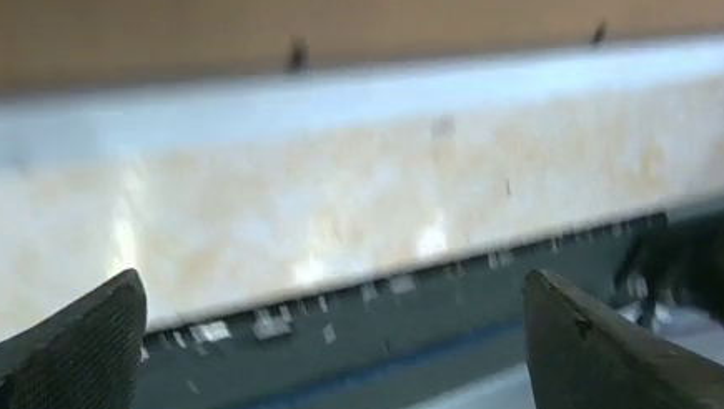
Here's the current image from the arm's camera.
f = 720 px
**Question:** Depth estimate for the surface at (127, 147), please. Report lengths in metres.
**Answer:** About 0.199 m

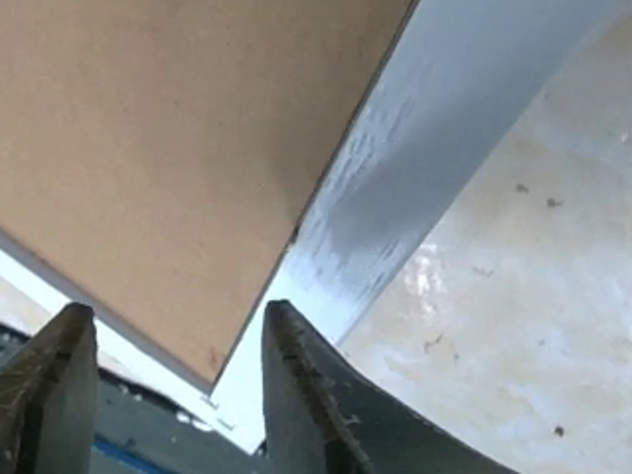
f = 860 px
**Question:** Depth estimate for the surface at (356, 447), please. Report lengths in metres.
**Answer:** About 0.085 m

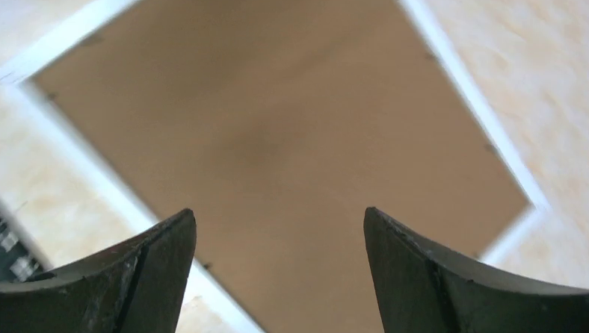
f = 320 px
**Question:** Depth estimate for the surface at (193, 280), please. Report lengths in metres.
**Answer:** About 0.306 m

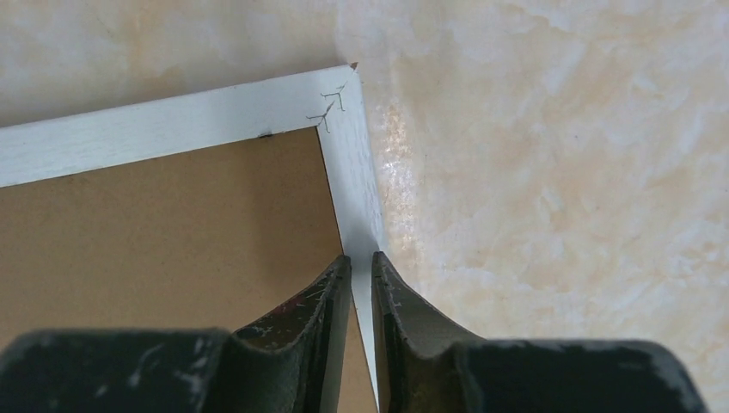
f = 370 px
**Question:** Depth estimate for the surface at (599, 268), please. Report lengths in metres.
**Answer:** About 0.200 m

